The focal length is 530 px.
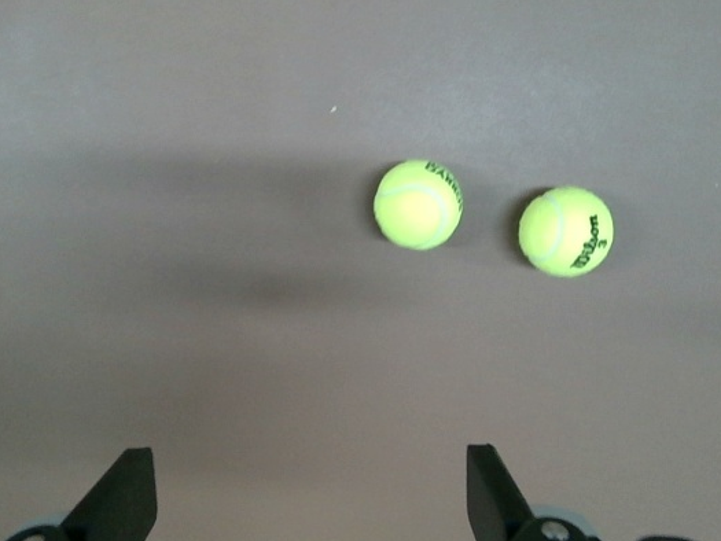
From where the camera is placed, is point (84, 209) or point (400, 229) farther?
point (84, 209)

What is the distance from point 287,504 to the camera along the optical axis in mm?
510

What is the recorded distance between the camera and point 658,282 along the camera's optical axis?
0.45m

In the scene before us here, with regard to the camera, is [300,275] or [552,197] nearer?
[552,197]

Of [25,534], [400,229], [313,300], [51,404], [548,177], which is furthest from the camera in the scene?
[51,404]

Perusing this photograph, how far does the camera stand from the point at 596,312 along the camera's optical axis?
45.6cm

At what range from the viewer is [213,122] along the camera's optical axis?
43.4 centimetres

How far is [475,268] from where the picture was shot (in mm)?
452

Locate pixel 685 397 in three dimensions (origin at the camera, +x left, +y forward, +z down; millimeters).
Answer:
(-283, 469, 111)

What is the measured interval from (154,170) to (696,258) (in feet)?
1.50

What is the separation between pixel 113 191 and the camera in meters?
0.45

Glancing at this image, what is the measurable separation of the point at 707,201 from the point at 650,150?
0.209 feet

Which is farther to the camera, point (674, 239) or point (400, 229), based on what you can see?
point (674, 239)

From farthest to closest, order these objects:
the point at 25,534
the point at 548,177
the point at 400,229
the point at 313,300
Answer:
1. the point at 313,300
2. the point at 548,177
3. the point at 400,229
4. the point at 25,534

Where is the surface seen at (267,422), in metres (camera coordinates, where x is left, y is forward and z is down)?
(0.087, 0.491, 0.140)

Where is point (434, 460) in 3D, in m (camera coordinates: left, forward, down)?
(-0.068, 0.493, 0.175)

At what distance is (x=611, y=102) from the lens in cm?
41.8

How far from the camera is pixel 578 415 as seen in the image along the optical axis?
0.48 meters

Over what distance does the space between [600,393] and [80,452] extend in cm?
48.8

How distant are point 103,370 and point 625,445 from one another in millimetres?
480

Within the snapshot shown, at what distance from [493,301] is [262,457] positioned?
25.8 cm

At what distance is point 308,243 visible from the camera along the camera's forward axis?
453 millimetres

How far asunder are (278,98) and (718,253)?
0.38m
